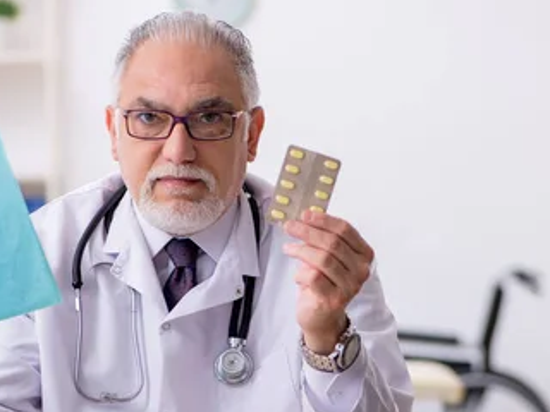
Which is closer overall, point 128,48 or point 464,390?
point 128,48

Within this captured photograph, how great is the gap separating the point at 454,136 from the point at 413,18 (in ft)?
1.62

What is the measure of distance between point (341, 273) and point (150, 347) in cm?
42

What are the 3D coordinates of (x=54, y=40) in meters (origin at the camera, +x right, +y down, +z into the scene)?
(-0.83, -0.62, 5.30)

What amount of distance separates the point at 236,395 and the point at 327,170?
1.54ft

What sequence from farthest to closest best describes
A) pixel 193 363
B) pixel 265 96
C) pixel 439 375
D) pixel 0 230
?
pixel 265 96, pixel 439 375, pixel 193 363, pixel 0 230

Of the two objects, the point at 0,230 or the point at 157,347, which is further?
the point at 157,347

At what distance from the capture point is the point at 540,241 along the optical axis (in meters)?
5.57

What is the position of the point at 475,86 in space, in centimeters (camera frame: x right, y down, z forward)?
(79, -47, 556)

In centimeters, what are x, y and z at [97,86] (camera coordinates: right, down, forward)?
(-70, -47, 555)

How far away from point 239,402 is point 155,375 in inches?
4.9

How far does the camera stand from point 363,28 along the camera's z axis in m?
5.56

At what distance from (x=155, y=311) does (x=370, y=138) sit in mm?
3621

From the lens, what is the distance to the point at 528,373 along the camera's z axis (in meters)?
5.60

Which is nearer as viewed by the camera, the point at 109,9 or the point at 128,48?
the point at 128,48

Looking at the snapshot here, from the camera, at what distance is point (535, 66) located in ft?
18.3

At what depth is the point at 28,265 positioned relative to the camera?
1.59 m

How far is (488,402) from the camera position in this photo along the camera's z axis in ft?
18.5

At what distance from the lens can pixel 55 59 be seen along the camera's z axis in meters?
5.29

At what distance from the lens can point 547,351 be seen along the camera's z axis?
5598mm

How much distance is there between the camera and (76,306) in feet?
6.61

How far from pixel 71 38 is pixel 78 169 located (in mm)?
514

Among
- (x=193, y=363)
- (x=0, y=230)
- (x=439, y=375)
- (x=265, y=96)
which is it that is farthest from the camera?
(x=265, y=96)
